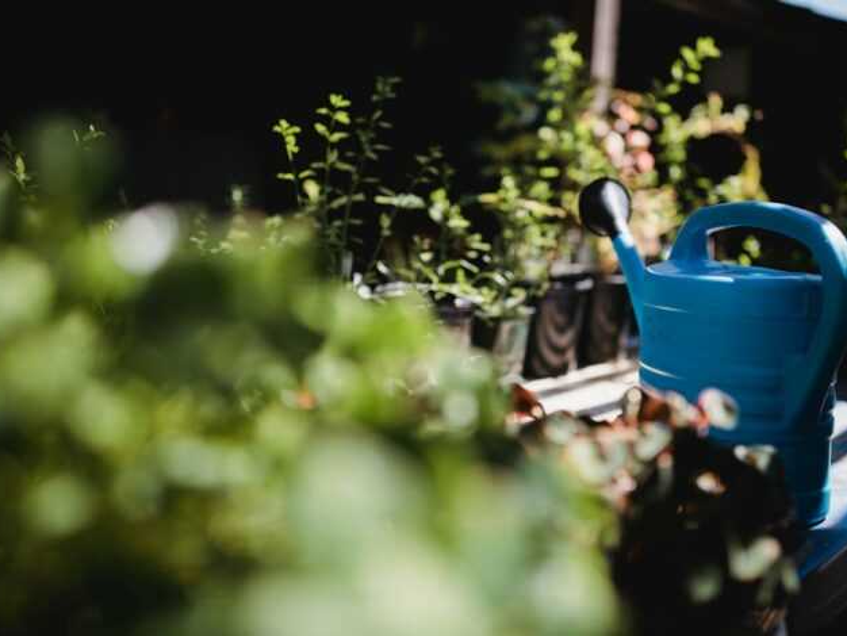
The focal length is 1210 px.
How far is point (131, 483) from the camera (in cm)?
76.0
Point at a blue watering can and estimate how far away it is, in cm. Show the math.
Pixel: (744, 328)
Endpoints: (606, 179), (828, 504)
Apparent size = √((828 − 606)² + (504 − 179)²) = 394 px
Real size ≈ 40.6 cm
Depth = focal length × real size ÷ apparent size = 1210 × 40.6 ÷ 394 = 124.7 cm
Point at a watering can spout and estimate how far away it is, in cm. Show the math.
Pixel: (616, 228)
Endpoints: (596, 180), (642, 329)
Apparent size = √((642 − 596)² + (329 − 180)²) = 156 px
Real size ≈ 18.7 cm
Depth = focal length × real size ÷ apparent size = 1210 × 18.7 ÷ 156 = 145.0 cm
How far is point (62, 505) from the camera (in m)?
0.752
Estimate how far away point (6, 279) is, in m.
0.759
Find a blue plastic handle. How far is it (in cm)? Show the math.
Pixel: (830, 272)
Endpoints: (743, 202), (832, 380)
Apparent size = √((832 − 743)² + (380 − 202)²) = 199 px
Real size ≈ 19.9 cm
Depth = focal length × real size ÷ apparent size = 1210 × 19.9 ÷ 199 = 121.0 cm
